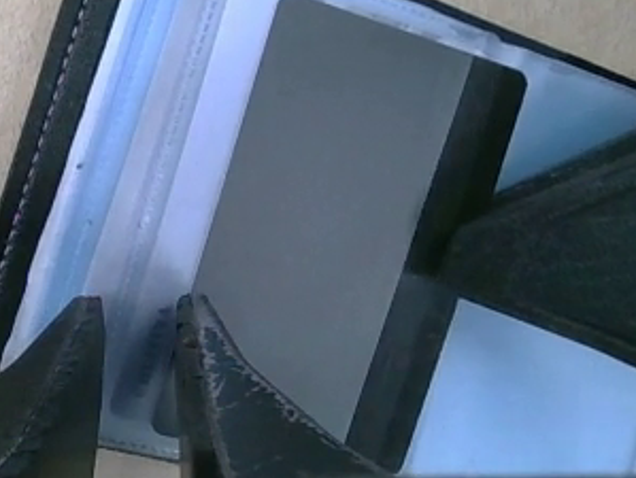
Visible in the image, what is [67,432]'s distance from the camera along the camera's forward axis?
88 millimetres

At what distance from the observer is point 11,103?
0.143 meters

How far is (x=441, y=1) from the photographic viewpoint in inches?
6.70

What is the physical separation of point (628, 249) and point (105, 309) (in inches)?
3.65

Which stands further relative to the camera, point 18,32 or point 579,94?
point 579,94

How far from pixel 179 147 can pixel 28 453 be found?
3.28 inches

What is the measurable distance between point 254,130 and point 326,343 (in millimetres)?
46

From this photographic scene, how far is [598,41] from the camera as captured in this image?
187 millimetres

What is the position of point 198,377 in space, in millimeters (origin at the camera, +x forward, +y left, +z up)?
(103, 15, -17)

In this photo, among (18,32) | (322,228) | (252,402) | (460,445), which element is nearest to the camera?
(252,402)

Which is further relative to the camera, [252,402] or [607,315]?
[607,315]

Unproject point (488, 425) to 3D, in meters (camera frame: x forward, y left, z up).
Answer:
(0.191, -0.036, -0.040)

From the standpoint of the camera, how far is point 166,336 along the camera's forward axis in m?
0.157

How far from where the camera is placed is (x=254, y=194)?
15.7 cm

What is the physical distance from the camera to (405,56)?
163 millimetres

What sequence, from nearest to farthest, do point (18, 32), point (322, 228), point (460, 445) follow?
point (18, 32) → point (322, 228) → point (460, 445)

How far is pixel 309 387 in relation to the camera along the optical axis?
0.558 ft

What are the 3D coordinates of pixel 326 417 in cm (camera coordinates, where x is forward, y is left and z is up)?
(17.3, -0.1, -3.6)

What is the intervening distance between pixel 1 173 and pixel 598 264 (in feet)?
0.353

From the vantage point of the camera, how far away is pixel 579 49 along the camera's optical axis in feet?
0.608

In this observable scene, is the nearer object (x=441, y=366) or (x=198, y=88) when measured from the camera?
(x=198, y=88)

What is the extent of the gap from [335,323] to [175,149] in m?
0.048
